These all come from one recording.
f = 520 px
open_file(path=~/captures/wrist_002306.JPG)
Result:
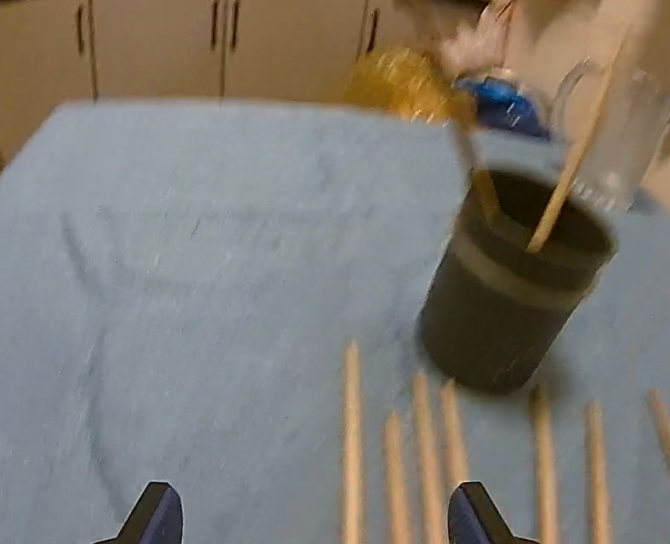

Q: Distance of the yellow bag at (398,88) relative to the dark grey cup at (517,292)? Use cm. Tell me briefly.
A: Somewhere around 60.0 centimetres.
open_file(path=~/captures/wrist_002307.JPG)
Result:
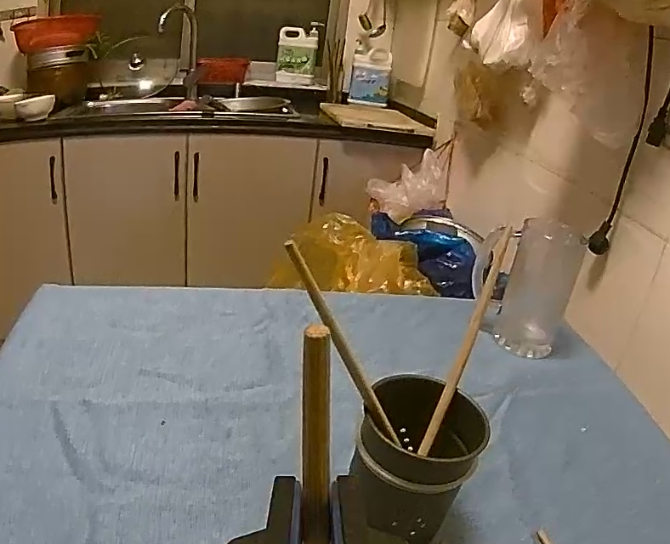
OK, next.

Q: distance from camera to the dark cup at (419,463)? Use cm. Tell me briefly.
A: Close to 28.1 centimetres.
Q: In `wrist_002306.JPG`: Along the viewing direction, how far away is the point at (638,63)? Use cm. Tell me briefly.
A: About 74.8 centimetres from the camera.
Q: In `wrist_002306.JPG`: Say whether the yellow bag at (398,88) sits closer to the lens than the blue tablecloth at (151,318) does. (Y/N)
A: N.
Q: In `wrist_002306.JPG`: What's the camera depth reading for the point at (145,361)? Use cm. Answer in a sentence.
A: It's roughly 25.7 centimetres from the lens.
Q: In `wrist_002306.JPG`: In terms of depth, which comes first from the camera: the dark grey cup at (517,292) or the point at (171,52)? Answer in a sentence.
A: Pretty sure it's the dark grey cup at (517,292).
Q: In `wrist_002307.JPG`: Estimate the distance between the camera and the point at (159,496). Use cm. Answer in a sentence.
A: The depth is 33.5 centimetres.
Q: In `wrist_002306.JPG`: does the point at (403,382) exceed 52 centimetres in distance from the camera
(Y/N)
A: N.
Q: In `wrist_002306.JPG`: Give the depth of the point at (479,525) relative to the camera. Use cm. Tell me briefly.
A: Close to 9.3 centimetres.
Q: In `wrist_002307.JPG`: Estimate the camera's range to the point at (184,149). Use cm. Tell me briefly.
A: 141.6 centimetres from the camera.
